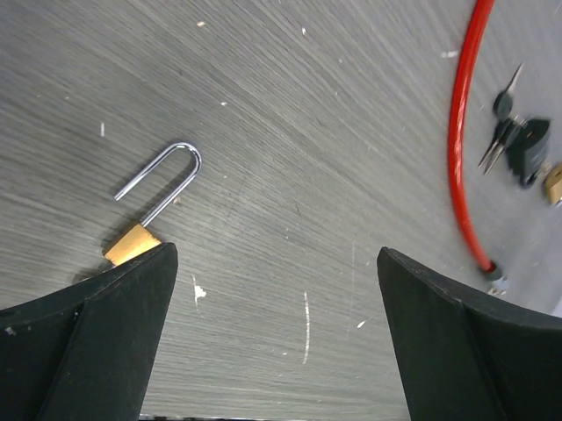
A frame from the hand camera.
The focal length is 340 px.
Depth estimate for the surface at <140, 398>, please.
4.4 inches.

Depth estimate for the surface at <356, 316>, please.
13.6 inches.

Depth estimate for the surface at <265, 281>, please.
10.6 inches.

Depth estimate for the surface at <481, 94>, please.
13.7 inches.

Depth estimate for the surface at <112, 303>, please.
3.6 inches.

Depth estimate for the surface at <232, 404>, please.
11.4 inches.

